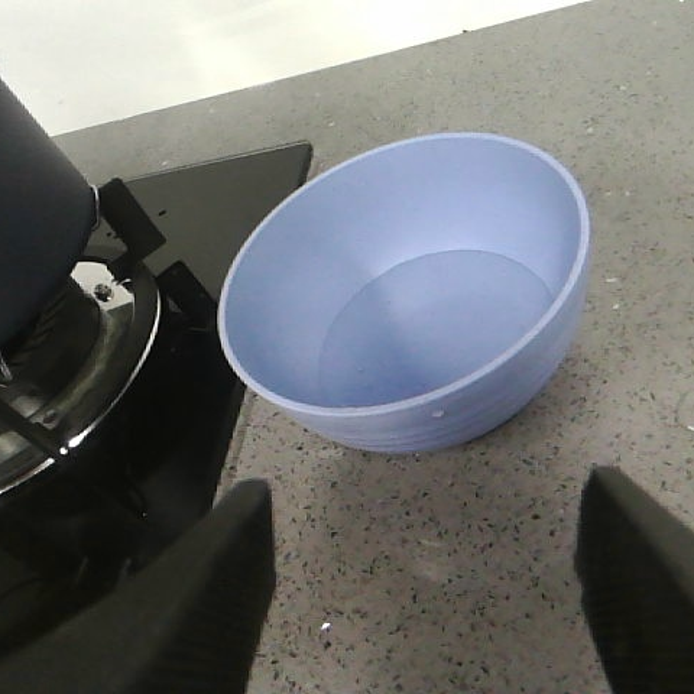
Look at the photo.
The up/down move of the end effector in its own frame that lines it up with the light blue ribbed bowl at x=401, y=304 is 0.036 m down.
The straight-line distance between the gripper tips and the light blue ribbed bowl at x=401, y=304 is 0.228 m.
